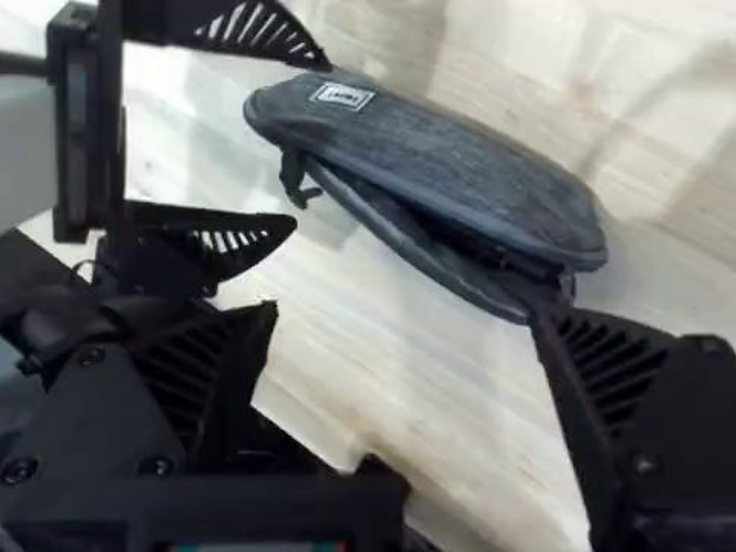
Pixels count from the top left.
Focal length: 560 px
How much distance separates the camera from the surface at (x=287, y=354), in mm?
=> 495 mm
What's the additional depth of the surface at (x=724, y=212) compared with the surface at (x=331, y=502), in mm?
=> 200 mm
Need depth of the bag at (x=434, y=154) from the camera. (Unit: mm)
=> 302 mm
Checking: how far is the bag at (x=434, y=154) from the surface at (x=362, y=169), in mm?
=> 40 mm
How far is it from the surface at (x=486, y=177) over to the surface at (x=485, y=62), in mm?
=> 96 mm
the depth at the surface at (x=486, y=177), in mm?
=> 293 mm
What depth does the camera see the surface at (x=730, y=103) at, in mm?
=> 287 mm
